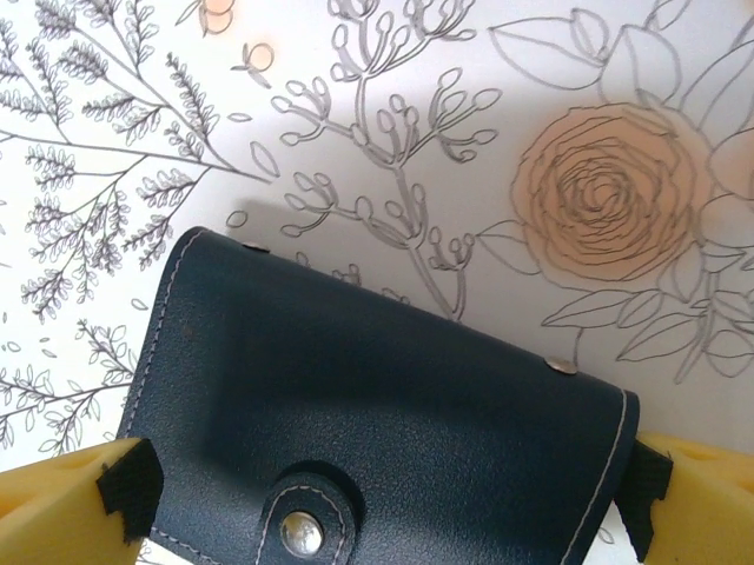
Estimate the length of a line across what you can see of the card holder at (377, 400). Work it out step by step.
True size: about 10.2 cm
Edges: (136, 372), (590, 544)
Size in pixels = sqrt((590 - 136)^2 + (544 - 372)^2) = 485 px
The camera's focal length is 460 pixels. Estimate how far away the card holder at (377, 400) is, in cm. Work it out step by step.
Depth = focal length * true size / size in pixels = 460 * 10.2 / 485 = 9.7 cm
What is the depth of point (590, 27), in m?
0.098
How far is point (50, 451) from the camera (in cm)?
14.3
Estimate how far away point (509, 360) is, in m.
0.090
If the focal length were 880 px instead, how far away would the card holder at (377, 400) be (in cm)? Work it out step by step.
Depth = focal length * true size / size in pixels = 880 * 10.2 / 485 = 18.5 cm
